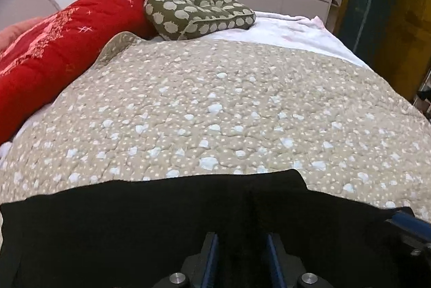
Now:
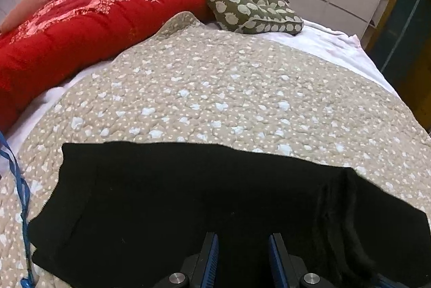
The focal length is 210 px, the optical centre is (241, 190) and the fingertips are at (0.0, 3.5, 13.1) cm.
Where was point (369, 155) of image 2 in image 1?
[332, 143]
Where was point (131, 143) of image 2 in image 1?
[52, 193]
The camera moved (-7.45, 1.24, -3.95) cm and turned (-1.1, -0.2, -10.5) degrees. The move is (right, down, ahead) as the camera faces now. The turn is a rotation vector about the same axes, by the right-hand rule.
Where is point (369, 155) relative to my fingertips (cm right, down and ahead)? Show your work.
Same point in image 1: (332, 143)
Lens distortion: too large to triangulate
Estimated depth ≈ 27.4 cm
Right of the camera ≈ 19.6 cm
Down from the camera ≈ -5.3 cm
From the fingertips = (right, down, depth) − fingertips = (19.6, -5.3, 27.4) − (0.0, 3.5, 13.1) = (19.6, -8.8, 14.3) cm
Between the fingers? no
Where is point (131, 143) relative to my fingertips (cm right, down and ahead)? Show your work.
Same point in image 1: (52, 193)
Lens distortion: too large to triangulate
Estimated depth ≈ 16.0 cm
Right of the camera ≈ -9.5 cm
Down from the camera ≈ -4.0 cm
From the fingertips = (right, down, depth) − fingertips = (-9.5, -4.0, 16.0) − (0.0, 3.5, 13.1) = (-9.5, -7.5, 2.9) cm
Between the fingers? no
